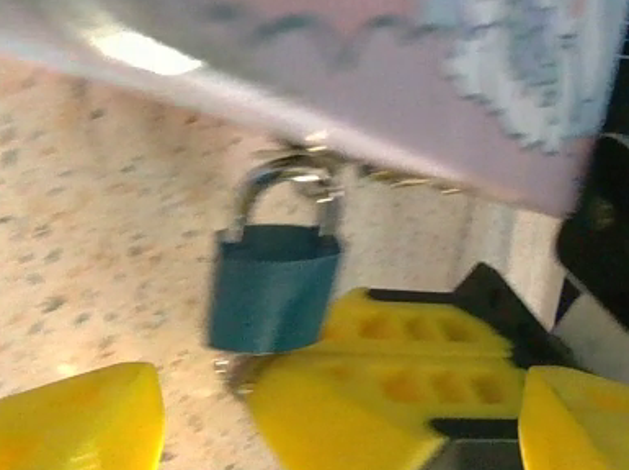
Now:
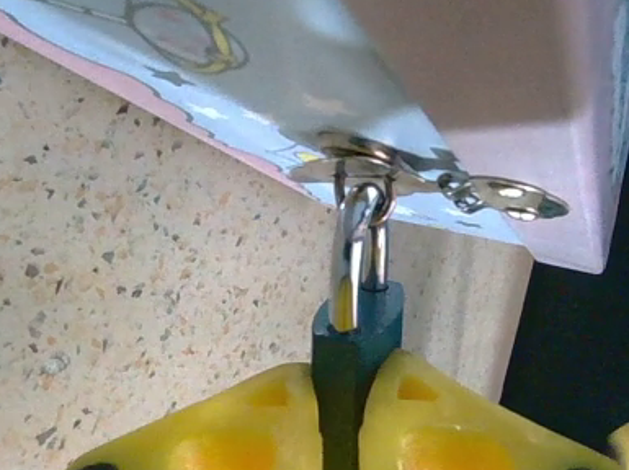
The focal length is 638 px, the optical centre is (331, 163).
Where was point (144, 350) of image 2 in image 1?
hidden
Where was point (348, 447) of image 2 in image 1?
on the gripper
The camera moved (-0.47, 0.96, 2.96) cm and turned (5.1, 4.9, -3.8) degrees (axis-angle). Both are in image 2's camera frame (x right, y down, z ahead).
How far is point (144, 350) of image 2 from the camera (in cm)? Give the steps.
Match in image 1: hidden, so can't triangulate
Estimated depth: about 13.4 cm
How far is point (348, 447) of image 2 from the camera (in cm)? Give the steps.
Match in image 1: it moves with the camera, so can't triangulate
Estimated depth: about 8.3 cm
